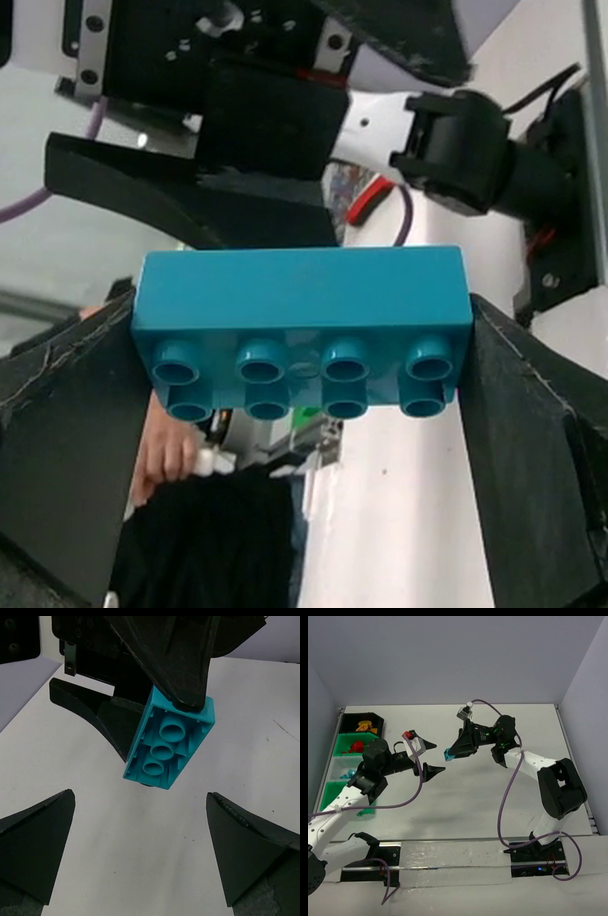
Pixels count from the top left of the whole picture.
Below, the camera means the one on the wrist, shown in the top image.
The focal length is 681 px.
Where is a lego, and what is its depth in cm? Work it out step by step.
Pixel: (302, 310)
Endpoints: (133, 337), (470, 330)
Apparent span = √((470 − 133)² + (337 − 330)²) = 337 px
Real span ≈ 6.3 cm
Depth = focal length × real span ÷ apparent span = 681 × 6.3 ÷ 337 = 12.7 cm
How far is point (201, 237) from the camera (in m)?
0.220
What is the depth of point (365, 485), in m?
0.788
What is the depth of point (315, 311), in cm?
12.8
